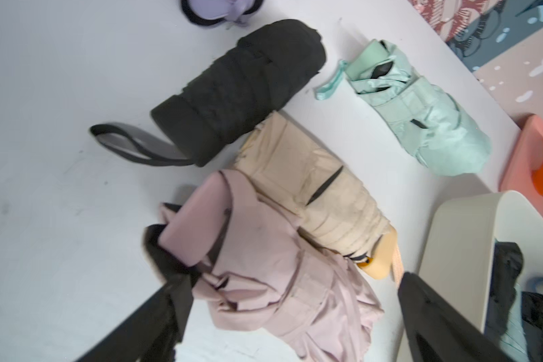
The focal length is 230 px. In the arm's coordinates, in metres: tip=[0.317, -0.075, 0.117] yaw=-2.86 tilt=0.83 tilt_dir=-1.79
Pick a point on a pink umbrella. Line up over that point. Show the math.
Pink umbrella: at (256, 266)
Spot straight below the gripper: (259, 262)
Gap right in the picture ≈ -0.002 m
Gap up in the picture ≈ -0.002 m
Picture right, in the arm's axes = (cos(yaw), sin(yaw)) = (cos(-2.86), sin(-2.86)) = (-0.961, -0.278)
Picture up, in the arm's axes = (-sin(yaw), cos(yaw)) = (0.278, -0.961)
Move = gap right · picture right + gap up · picture up = -0.002 · (-0.961, -0.278) + (-0.002) · (0.278, -0.961) = (0.001, 0.002) m
New position = tip + move = (0.317, -0.075) + (0.001, 0.002) = (0.318, -0.073) m
Length of the move = √(0.001² + 0.002²) = 0.002 m
Lined up to begin with (within 0.02 m)? 0.002 < 0.02, so yes
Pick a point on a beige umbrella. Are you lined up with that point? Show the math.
Beige umbrella: at (312, 186)
Spot straight below the gripper: (259, 262)
Gap right in the picture ≈ 0.048 m
Gap up in the picture ≈ 0.047 m
Picture right, in the arm's axes = (cos(yaw), sin(yaw)) = (cos(-2.86), sin(-2.86)) = (-0.961, -0.278)
Picture up, in the arm's axes = (-sin(yaw), cos(yaw)) = (0.278, -0.961)
Move = gap right · picture right + gap up · picture up = 0.048 · (-0.961, -0.278) + 0.047 · (0.278, -0.961) = (-0.033, -0.059) m
New position = tip + move = (0.317, -0.075) + (-0.033, -0.059) = (0.284, -0.134) m
Length of the move = √((-0.033)² + (-0.059)²) = 0.068 m
Lined up (within 0.02 m)? 0.068 ≥ 0.02, so no
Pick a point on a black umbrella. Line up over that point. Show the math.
Black umbrella: at (238, 90)
Spot straight below the gripper: (259, 262)
Gap right in the picture ≈ -0.013 m
Gap up in the picture ≈ 0.115 m
Picture right, in the arm's axes = (cos(yaw), sin(yaw)) = (cos(-2.86), sin(-2.86)) = (-0.961, -0.278)
Picture up, in the arm's axes = (-sin(yaw), cos(yaw)) = (0.278, -0.961)
Move = gap right · picture right + gap up · picture up = -0.013 · (-0.961, -0.278) + 0.115 · (0.278, -0.961) = (0.044, -0.107) m
New position = tip + move = (0.317, -0.075) + (0.044, -0.107) = (0.361, -0.182) m
Length of the move = √(0.044² + (-0.107)²) = 0.116 m
Lined up to begin with (within 0.02 m)? 0.116 ≥ 0.02, so no
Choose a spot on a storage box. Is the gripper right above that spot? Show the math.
Storage box: at (466, 237)
Spot straight below the gripper: (259, 262)
Gap right in the picture ≈ 0.222 m
Gap up in the picture ≈ 0.002 m
Picture right, in the arm's axes = (cos(yaw), sin(yaw)) = (cos(-2.86), sin(-2.86)) = (-0.961, -0.278)
Picture up, in the arm's axes = (-sin(yaw), cos(yaw)) = (0.278, -0.961)
Move = gap right · picture right + gap up · picture up = 0.222 · (-0.961, -0.278) + 0.002 · (0.278, -0.961) = (-0.213, -0.064) m
New position = tip + move = (0.317, -0.075) + (-0.213, -0.064) = (0.104, -0.139) m
Length of the move = √((-0.213)² + (-0.064)²) = 0.222 m
Lined up (within 0.02 m)? 0.222 ≥ 0.02, so no
